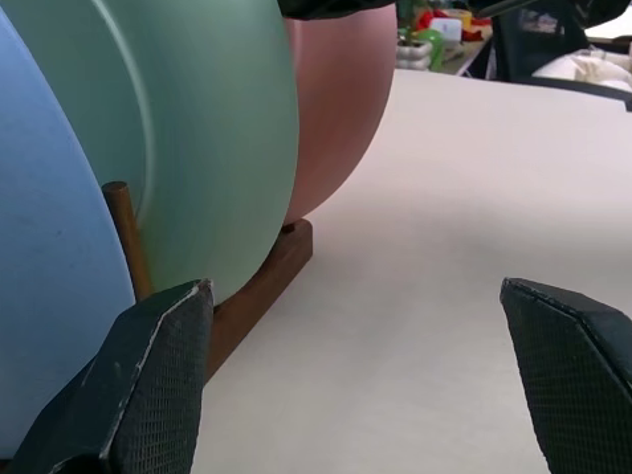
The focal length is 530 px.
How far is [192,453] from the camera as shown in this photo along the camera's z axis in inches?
3.33

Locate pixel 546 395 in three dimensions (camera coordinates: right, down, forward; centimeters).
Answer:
(3.8, 2.6, 8.6)

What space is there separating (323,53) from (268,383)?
13.3 cm

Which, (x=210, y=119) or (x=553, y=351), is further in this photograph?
(x=210, y=119)

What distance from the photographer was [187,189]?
0.166m

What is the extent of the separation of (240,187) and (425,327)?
0.123 m

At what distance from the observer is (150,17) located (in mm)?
142

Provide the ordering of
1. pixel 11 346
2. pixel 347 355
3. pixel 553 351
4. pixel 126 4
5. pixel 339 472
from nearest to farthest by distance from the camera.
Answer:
pixel 553 351
pixel 11 346
pixel 126 4
pixel 339 472
pixel 347 355

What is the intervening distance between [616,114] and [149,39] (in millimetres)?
509

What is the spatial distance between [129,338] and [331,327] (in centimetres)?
17.8

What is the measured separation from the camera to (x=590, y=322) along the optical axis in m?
0.074

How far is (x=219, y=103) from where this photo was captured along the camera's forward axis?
0.155 metres

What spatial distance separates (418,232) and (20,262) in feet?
0.831

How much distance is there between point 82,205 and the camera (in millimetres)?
96

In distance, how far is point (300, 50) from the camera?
0.621 ft

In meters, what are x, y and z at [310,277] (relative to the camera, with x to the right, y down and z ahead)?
(-0.003, 0.022, 0.280)

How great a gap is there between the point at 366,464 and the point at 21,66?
0.160 meters

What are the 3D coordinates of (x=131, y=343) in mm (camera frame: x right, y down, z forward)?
(-25, 15, 71)

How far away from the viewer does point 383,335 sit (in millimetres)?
242

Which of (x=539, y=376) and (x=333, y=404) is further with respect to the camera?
(x=333, y=404)

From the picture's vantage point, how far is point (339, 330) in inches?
9.65

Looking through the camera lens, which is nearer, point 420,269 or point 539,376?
point 539,376

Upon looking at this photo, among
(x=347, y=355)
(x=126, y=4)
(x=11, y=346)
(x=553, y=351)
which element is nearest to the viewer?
(x=553, y=351)
